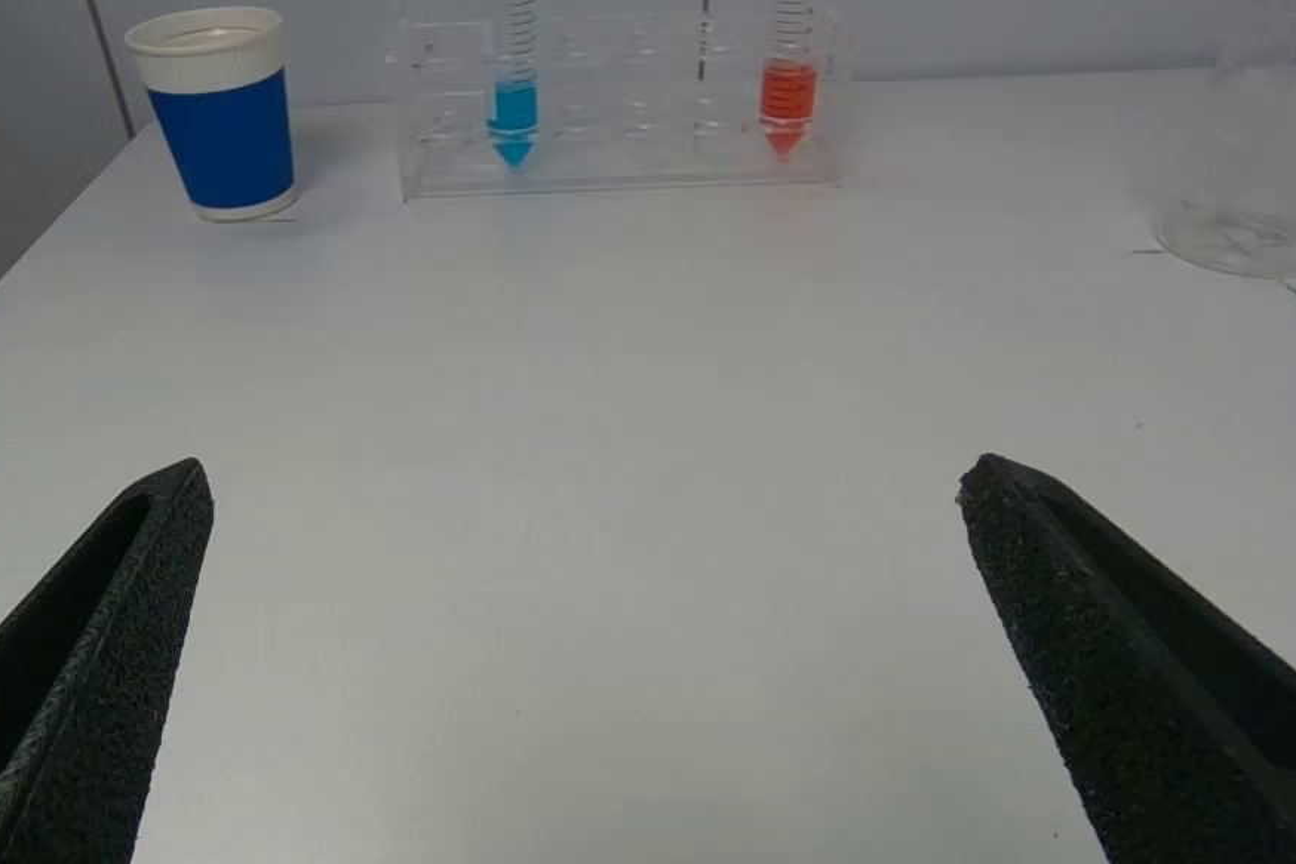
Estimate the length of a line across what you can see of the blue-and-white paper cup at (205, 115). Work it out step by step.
Physical size ≈ 6.6 cm
Endpoints: (159, 119), (286, 109)
Apparent size = √((286 - 159)² + (119 - 109)²) = 127 px
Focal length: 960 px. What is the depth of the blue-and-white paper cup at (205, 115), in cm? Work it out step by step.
Distance from the camera = focal length × physical size / apparent size = 960 × 6.6 / 127 = 49.9 cm
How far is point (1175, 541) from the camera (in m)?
0.299
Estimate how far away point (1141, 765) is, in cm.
8.6
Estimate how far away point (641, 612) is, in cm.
29.0
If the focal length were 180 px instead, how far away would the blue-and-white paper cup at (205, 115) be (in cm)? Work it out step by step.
Distance from the camera = focal length × physical size / apparent size = 180 × 6.6 / 127 = 9.4 cm
